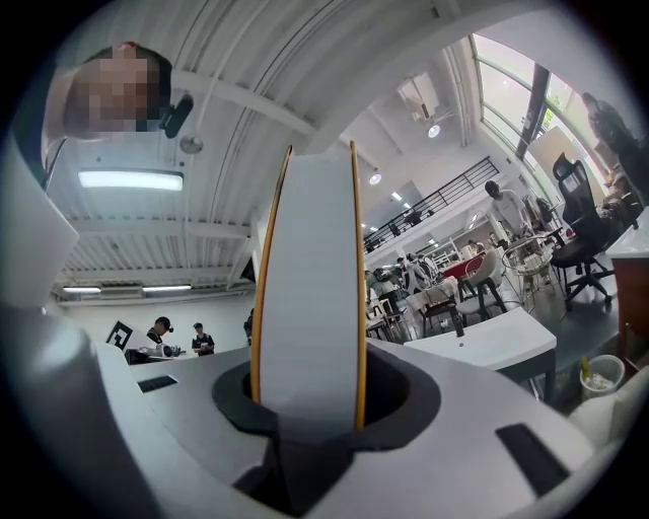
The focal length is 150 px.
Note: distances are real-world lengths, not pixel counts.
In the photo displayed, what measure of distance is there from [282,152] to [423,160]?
6049mm

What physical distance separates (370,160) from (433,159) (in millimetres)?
2581

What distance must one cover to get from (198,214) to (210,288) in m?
2.873

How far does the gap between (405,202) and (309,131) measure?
19.576 feet

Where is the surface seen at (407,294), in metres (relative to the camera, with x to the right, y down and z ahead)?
(1.118, 0.449, 1.974)

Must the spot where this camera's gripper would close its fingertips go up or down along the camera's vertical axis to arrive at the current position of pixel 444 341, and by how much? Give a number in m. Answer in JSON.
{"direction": "down", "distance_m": 0.362}

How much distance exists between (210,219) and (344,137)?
181.80 inches

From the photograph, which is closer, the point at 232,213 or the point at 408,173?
the point at 232,213

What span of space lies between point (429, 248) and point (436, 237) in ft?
1.776

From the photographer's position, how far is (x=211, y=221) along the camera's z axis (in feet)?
7.327

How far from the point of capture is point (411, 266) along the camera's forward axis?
6.197 feet

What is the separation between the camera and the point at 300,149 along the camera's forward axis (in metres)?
1.450

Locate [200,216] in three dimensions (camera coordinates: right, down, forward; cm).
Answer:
(-209.6, -76.2, 205.5)

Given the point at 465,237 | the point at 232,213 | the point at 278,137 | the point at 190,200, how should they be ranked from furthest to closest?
the point at 465,237
the point at 232,213
the point at 190,200
the point at 278,137

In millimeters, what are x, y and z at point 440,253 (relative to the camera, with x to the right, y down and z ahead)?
(4559, -340, 5328)

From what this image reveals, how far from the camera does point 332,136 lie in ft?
4.424

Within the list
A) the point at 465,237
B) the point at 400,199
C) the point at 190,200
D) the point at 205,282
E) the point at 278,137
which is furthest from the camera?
the point at 400,199

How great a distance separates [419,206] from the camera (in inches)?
221.00

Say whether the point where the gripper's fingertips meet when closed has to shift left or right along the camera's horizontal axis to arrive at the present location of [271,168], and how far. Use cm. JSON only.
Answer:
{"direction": "left", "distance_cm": 74.5}

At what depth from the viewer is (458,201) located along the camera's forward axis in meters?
4.483

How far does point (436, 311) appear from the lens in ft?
5.629

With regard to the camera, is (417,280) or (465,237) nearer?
(417,280)

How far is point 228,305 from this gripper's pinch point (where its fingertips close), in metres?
5.183

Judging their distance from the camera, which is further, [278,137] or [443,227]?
[443,227]

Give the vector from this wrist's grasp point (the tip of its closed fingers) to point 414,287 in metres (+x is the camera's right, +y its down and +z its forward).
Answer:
(1.160, 0.278, 1.747)

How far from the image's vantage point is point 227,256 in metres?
3.487

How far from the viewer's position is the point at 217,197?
1869 millimetres
